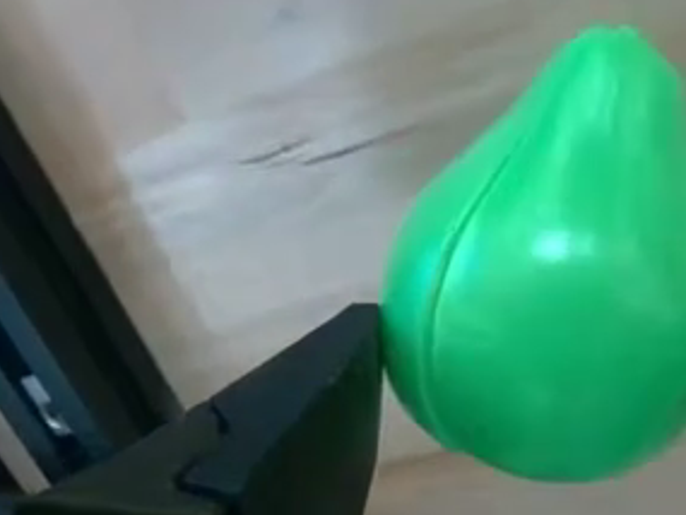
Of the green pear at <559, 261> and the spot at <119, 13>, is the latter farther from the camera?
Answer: yes
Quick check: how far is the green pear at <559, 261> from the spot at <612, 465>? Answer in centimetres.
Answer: 3.0 centimetres
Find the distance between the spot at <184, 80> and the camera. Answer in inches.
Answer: 5.7 inches
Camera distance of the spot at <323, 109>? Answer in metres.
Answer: 0.137 metres
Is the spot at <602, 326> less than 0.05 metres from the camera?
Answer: no
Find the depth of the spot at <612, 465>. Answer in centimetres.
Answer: 9.8 centimetres
